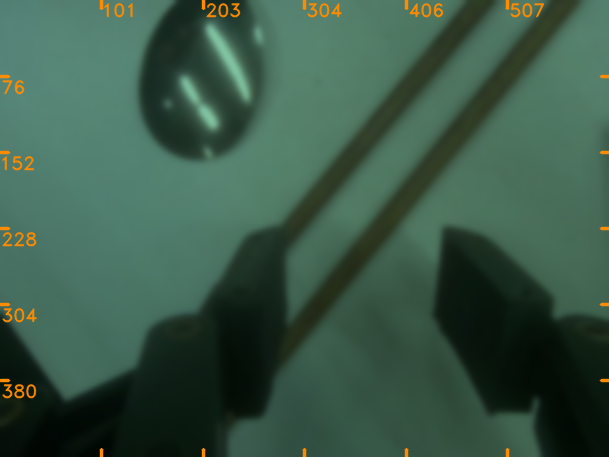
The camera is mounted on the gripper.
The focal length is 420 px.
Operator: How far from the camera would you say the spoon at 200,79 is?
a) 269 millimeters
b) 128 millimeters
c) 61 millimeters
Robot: b
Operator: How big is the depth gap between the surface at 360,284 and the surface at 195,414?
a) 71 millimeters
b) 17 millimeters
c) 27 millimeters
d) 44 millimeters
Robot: a
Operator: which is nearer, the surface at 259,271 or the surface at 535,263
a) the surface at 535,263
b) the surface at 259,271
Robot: b
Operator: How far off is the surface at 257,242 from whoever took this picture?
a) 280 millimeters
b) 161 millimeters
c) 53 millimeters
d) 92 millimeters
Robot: d
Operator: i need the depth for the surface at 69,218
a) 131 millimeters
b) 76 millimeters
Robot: a
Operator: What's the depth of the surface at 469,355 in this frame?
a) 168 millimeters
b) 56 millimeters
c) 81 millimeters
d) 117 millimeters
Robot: c
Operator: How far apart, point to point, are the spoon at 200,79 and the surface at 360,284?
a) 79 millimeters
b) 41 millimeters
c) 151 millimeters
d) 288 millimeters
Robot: a
